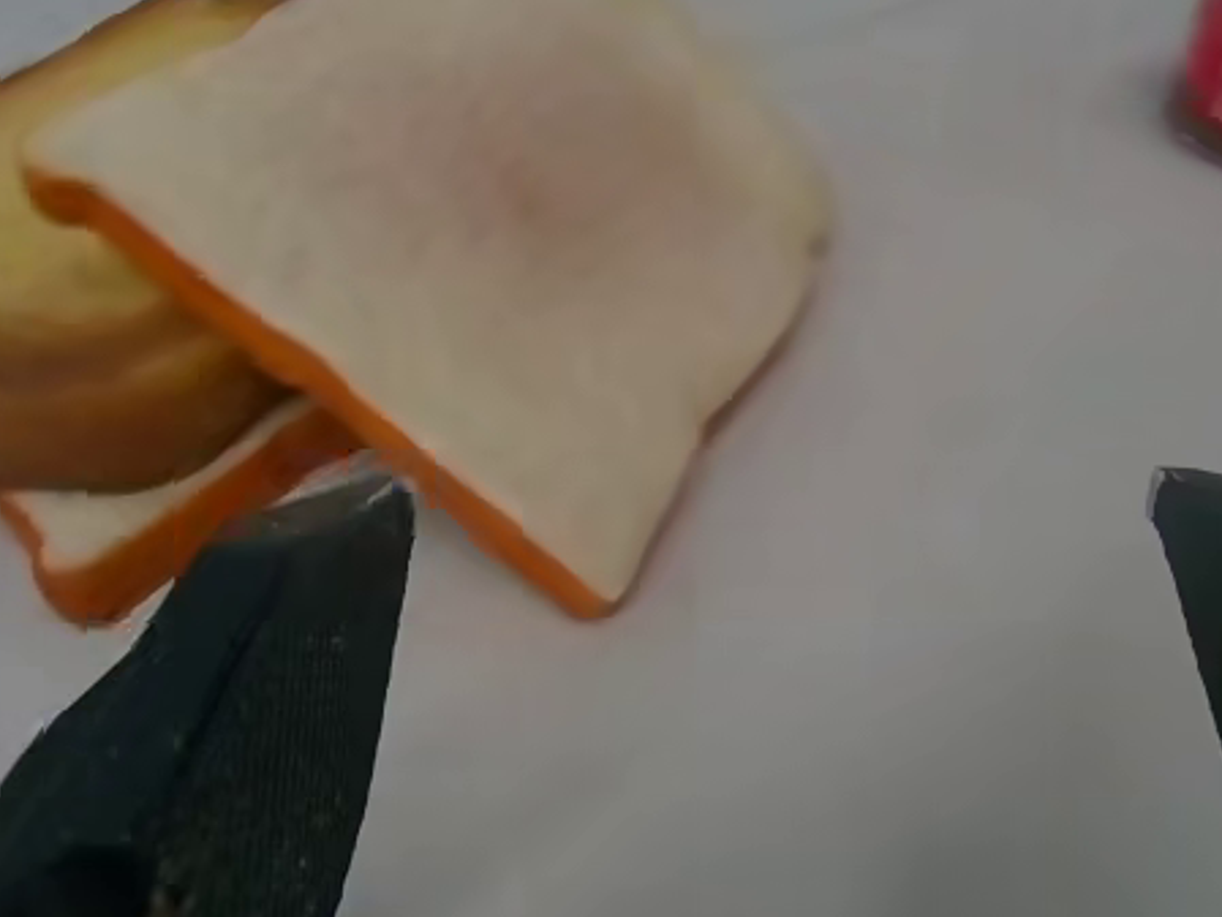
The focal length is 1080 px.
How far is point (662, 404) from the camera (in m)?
0.189
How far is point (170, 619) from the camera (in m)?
0.071
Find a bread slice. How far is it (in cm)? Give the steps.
Location: (483, 202)
Edge pixels: (256, 27), (733, 393)
Apparent span = √((733 - 256)² + (393 - 27)²) = 601 px
Physical span ≈ 10.6 cm
Distance from the camera = focal length · physical span / apparent span = 1080 · 10.6 / 601 = 19.0 cm
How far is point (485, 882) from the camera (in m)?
0.135
